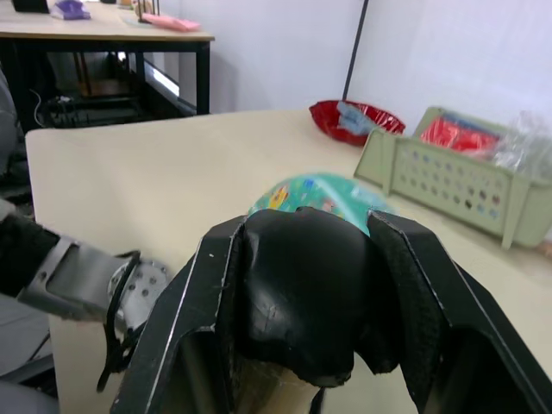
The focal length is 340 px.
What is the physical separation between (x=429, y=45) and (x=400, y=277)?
0.922m

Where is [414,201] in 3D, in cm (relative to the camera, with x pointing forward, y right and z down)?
(58.5, 23.8, -0.2)

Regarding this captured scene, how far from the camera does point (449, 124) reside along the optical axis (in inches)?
26.99

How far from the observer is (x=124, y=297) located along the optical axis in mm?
277

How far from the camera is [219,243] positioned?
0.074 m

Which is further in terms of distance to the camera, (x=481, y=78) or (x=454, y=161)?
(x=481, y=78)

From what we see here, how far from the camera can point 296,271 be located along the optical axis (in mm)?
72

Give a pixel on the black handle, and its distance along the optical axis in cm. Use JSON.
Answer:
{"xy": [297, 292], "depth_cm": 7.0}

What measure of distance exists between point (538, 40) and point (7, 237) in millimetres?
888

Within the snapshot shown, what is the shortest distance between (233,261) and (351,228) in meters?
0.033

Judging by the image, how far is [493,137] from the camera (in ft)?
2.032

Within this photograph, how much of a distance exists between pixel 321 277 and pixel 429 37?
3.072 feet

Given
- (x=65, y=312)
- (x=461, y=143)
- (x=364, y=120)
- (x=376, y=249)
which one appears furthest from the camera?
(x=364, y=120)

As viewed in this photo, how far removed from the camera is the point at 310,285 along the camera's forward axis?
0.071 meters

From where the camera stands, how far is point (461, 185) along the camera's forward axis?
1.715ft

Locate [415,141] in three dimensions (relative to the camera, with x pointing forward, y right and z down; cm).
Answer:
(54.6, 22.3, -10.0)

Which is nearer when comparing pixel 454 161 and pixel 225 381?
pixel 225 381

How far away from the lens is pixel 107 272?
0.296 m
